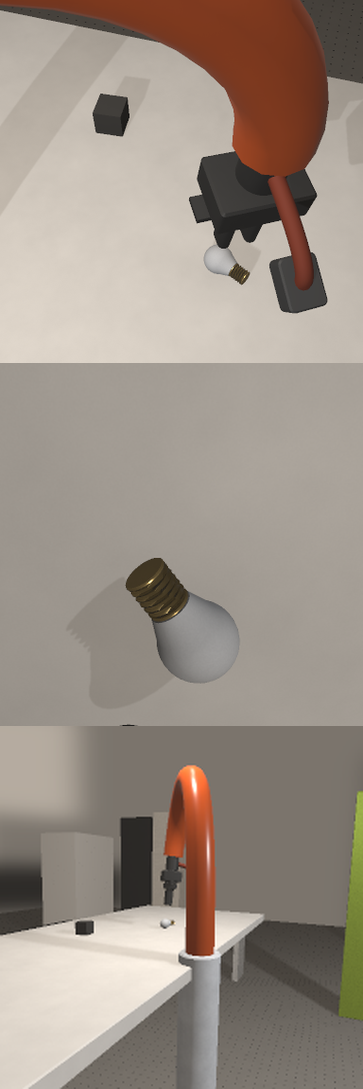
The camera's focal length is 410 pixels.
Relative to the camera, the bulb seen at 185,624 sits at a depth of 14.3 cm.
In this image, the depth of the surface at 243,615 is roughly 17.5 cm.
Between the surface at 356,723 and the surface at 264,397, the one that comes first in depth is the surface at 264,397.
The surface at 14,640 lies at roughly 17.2 cm from the camera.
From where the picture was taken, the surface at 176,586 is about 14.6 cm away.
